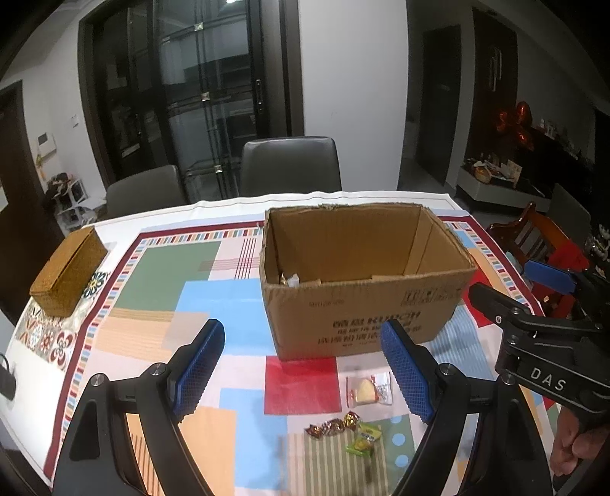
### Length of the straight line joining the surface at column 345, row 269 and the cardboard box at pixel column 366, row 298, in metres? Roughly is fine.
That's roughly 0.17 m.

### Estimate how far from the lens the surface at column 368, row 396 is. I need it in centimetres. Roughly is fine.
That's 24 cm.

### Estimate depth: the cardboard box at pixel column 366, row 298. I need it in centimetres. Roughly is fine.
I'd say 21 cm.

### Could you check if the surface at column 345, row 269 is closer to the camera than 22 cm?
No.

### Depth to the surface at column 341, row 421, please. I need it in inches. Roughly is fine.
9 in.

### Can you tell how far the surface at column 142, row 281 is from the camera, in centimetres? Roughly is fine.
Its depth is about 42 cm.

